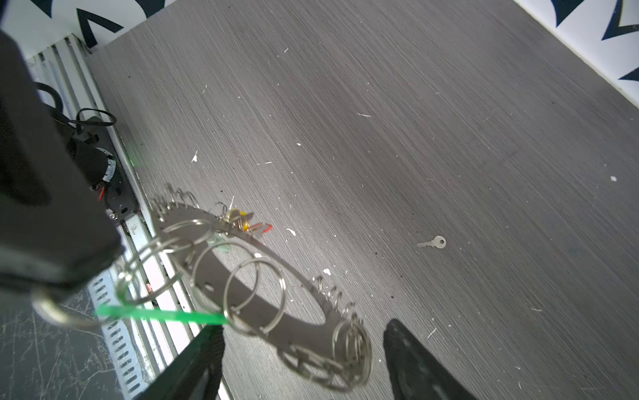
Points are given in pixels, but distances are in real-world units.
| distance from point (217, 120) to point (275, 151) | 0.12 meters |
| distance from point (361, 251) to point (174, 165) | 0.33 meters |
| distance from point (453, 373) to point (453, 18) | 0.53 meters |
